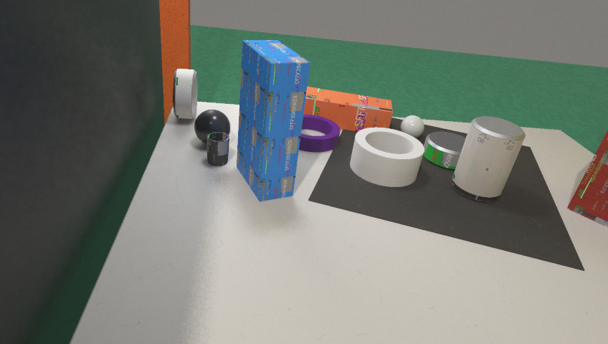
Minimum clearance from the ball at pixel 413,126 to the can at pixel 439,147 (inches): 1.0
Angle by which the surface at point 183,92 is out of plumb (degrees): 24
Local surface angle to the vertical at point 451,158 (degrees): 0
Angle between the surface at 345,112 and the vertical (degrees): 0
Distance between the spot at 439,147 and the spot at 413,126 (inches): 3.4
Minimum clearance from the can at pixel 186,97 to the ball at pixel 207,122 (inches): 1.6
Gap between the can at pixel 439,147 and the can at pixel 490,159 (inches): 0.7
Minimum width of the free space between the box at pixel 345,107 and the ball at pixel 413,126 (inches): 0.9
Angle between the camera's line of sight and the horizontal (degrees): 30
